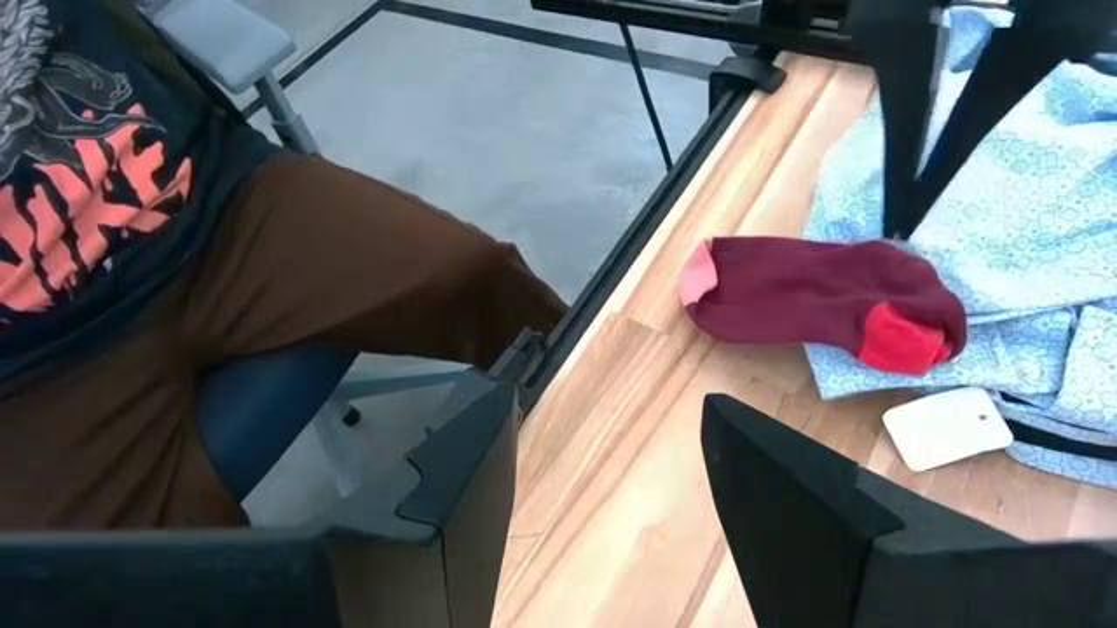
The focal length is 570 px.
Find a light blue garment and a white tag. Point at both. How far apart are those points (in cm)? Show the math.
Light blue garment: pixel (1030, 192), depth ≈ 30.4 cm
White tag: pixel (948, 424), depth ≈ 29.3 cm
Difference across the image ≈ 13.4 cm
Depth difference = 30.4 - 29.3 = 1.1 cm
Straight-line distance = sqrt(difference across the image^2 + depth difference^2) = sqrt(13.4^2 + 1.1^2) = 13.4 cm
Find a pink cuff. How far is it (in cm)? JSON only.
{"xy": [698, 276], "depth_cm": 35.8}
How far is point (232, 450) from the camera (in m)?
0.643
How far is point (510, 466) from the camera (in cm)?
9.4
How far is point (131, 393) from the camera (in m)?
0.586
